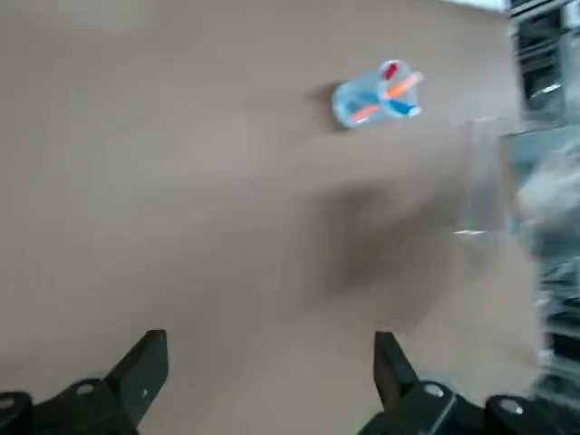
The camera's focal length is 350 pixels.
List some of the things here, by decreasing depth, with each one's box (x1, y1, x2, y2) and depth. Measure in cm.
- orange marker: [384, 72, 422, 100]; 55.0 cm
- clear plastic cup: [333, 60, 422, 129]; 54.1 cm
- red marker: [384, 63, 399, 80]; 51.6 cm

